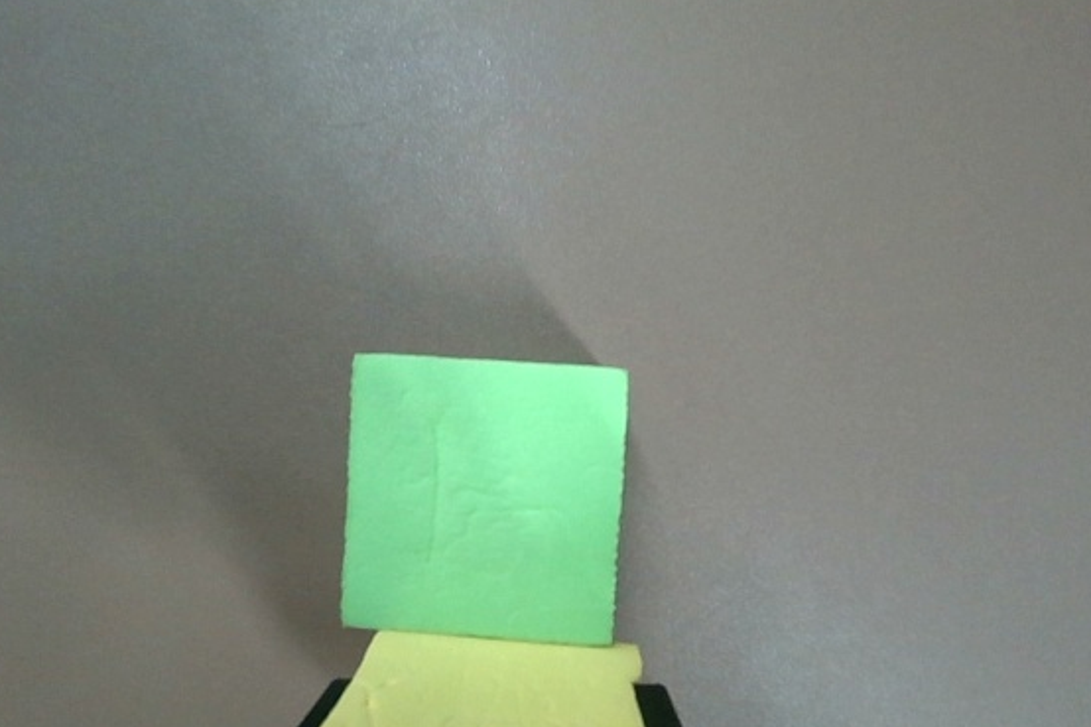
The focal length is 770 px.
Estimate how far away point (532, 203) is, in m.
0.22
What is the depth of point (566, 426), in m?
0.16
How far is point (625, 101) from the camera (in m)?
0.21
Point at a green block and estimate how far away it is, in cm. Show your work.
Location: (485, 465)
Edges: (475, 635), (491, 360)
Apparent size = √((491 − 475)² + (635 − 360)²) = 275 px
Actual size ≈ 5.9 cm
Distance from the camera = focal length × actual size ÷ apparent size = 770 × 5.9 ÷ 275 = 16.5 cm
